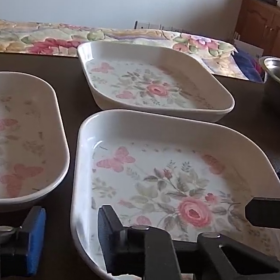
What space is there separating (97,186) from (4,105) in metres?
0.122

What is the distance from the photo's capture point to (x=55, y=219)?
18.4cm

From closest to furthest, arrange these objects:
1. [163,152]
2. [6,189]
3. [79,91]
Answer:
[6,189]
[163,152]
[79,91]

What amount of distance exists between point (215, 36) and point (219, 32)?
0.047m

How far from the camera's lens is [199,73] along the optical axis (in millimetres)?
378

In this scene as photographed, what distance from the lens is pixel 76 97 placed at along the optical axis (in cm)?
30.2

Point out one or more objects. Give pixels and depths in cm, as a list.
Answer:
- dark table (54, 73): 33.3 cm

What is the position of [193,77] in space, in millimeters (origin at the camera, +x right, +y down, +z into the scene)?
(66, -74, 381)

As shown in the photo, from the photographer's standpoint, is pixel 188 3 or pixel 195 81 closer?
pixel 195 81

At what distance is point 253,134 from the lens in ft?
1.077

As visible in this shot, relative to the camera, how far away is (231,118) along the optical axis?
0.343m

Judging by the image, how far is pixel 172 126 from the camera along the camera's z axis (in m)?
0.245

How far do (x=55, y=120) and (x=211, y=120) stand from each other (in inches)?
5.86

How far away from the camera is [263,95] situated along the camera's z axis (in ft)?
1.366

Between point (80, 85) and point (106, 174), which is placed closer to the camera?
point (106, 174)

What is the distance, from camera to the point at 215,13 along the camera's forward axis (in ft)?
7.272

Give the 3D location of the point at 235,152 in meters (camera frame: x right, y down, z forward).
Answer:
(0.075, 0.010, 0.244)

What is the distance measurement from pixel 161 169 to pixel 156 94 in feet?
0.418
